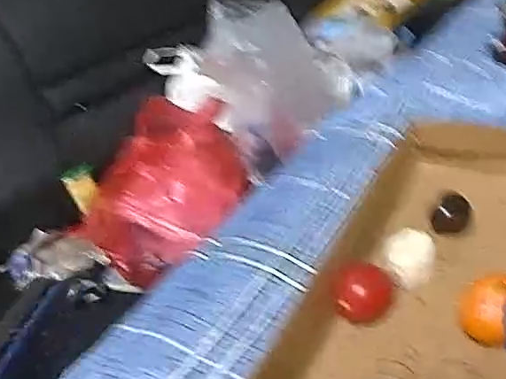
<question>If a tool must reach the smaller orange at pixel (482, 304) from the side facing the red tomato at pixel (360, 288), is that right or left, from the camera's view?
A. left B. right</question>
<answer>A</answer>
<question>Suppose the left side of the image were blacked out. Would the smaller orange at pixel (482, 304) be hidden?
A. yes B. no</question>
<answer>B</answer>
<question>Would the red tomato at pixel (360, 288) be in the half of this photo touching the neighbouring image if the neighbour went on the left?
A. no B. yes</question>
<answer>A</answer>
